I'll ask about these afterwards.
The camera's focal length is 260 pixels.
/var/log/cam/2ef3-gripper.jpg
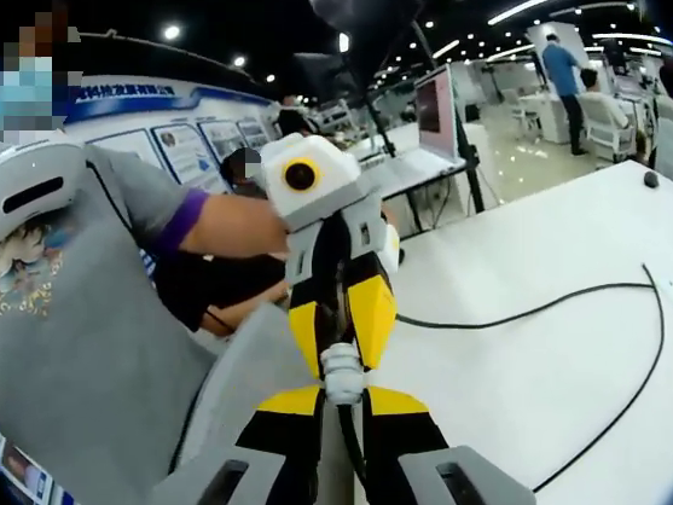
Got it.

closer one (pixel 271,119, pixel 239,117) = Pixel 239,117
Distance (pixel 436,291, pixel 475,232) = 211 mm
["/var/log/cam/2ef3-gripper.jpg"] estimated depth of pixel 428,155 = 698 mm
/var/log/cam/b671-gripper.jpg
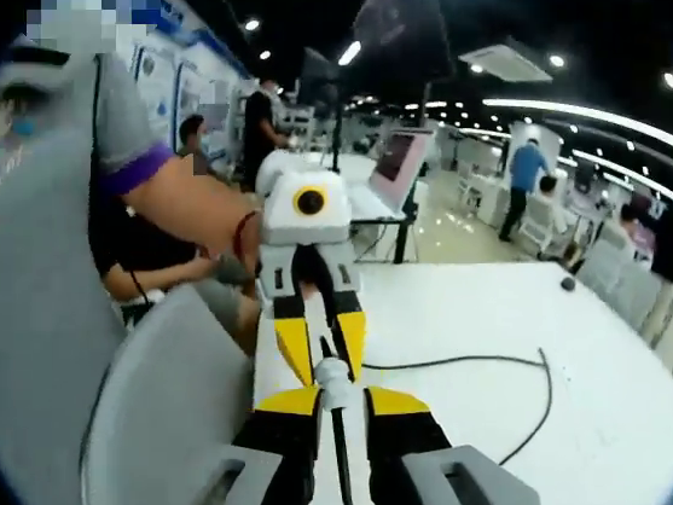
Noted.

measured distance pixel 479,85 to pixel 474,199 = 2288 mm
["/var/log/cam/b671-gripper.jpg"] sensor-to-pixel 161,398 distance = 208 mm
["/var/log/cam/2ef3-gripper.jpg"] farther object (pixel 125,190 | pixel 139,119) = Pixel 139,119
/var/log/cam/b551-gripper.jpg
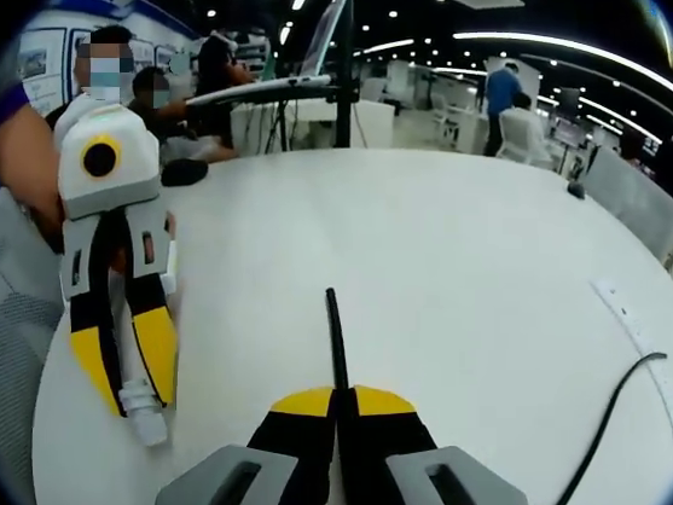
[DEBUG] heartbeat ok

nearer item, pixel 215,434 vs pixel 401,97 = Pixel 215,434
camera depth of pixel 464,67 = 3982 mm
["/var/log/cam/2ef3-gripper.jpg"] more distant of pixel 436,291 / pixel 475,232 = Pixel 475,232
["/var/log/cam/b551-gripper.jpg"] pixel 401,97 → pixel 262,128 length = 4560 mm
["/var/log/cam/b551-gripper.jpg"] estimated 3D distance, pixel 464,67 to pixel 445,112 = 1983 mm
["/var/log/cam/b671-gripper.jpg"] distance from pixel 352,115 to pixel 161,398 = 5578 mm
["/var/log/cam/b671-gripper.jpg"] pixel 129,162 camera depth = 257 mm
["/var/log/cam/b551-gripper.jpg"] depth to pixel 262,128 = 1413 mm
